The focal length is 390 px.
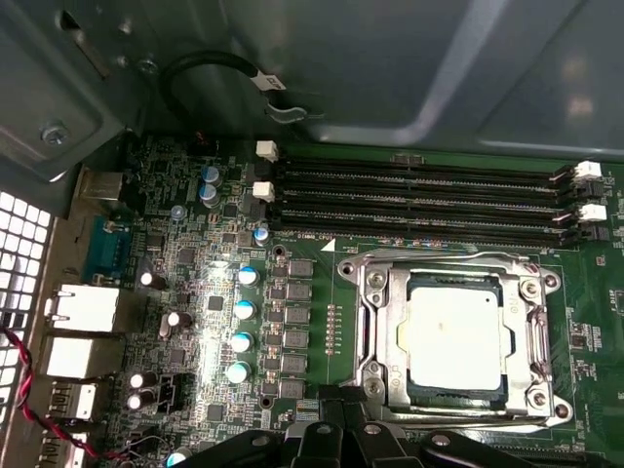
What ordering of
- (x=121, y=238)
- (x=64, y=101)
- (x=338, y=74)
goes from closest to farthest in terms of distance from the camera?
(x=64, y=101) → (x=338, y=74) → (x=121, y=238)

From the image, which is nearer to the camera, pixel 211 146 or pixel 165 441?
pixel 165 441

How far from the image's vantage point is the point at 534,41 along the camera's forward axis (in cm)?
12.4

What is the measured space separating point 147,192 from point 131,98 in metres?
0.054

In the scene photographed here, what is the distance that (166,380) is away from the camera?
16.0 centimetres

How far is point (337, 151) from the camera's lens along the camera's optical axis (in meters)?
0.193

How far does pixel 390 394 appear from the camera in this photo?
160 mm

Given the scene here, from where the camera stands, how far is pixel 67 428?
0.148 metres

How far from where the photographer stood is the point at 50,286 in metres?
0.145

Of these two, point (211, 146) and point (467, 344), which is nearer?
point (467, 344)

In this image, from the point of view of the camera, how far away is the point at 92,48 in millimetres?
116

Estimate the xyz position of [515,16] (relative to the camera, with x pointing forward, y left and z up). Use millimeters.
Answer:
(115, -62, 68)

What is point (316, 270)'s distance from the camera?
17.9 centimetres

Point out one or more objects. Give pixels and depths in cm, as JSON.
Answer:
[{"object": "cpu cover", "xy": [531, 331], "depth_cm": 16.7}]

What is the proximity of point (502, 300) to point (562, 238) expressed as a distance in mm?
43

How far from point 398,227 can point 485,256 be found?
0.042 metres

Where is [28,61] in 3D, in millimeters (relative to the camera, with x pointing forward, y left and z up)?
(101, 75, 47)

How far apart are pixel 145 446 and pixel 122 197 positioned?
102 millimetres
